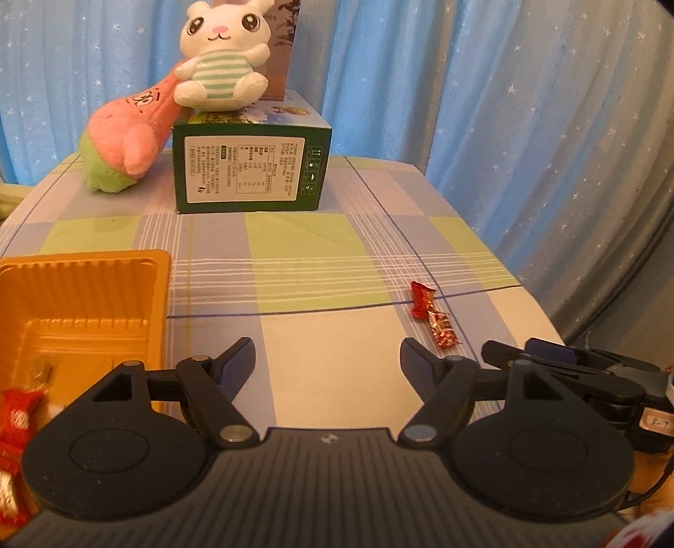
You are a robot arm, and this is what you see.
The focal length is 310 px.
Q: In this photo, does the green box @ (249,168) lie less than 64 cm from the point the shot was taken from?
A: yes
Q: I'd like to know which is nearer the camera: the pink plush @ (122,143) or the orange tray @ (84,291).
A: orange tray
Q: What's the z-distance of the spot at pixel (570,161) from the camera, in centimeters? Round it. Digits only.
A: 68
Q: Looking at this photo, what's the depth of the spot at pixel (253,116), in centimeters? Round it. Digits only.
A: 36
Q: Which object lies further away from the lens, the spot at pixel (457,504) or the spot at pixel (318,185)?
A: spot at pixel (318,185)
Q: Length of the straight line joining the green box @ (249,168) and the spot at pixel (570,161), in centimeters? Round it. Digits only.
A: 88
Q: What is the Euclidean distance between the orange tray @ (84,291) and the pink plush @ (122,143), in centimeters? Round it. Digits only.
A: 23
